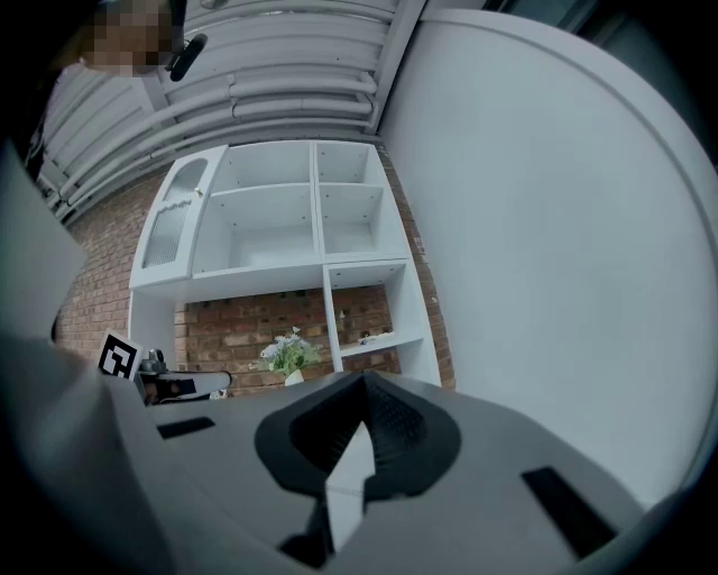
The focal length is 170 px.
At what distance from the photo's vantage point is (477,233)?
606mm

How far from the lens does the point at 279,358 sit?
1.569 feet

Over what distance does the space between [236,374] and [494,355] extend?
1076 millimetres

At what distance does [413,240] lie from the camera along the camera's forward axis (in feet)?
3.150

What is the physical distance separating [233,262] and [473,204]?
3.461 ft

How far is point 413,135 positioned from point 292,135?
0.960 meters

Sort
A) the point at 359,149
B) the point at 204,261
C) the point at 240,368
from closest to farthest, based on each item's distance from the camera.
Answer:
the point at 204,261 → the point at 240,368 → the point at 359,149

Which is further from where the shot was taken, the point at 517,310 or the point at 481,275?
the point at 481,275

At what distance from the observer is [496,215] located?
50.5 centimetres

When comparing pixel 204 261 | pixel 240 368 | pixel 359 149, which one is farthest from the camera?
pixel 359 149

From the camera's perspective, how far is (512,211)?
44.1 centimetres

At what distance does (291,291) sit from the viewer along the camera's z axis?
0.723 metres

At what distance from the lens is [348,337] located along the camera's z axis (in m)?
0.726

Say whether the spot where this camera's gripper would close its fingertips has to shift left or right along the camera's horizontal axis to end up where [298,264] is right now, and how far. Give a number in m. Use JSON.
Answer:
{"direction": "left", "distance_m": 0.172}

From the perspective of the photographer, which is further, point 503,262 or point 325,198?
point 325,198

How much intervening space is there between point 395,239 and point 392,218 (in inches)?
3.37

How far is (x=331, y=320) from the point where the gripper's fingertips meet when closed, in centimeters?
34.8

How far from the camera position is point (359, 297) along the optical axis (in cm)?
78.8

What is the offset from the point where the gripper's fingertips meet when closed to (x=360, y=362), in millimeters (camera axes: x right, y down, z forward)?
(0, 273, 600)

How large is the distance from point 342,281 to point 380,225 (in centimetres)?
29.9

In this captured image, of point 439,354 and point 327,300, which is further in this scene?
point 439,354

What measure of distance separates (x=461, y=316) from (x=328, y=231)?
752 mm

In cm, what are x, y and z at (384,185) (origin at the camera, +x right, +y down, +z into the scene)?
(9.0, -41.9, 63.2)

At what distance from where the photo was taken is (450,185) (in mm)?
688

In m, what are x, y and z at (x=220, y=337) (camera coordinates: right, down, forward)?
(-0.614, 0.216, 0.594)

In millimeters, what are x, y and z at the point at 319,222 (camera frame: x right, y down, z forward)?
(-138, -208, 516)

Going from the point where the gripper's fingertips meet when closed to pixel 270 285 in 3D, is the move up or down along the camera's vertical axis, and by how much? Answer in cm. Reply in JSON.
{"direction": "up", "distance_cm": 6.0}
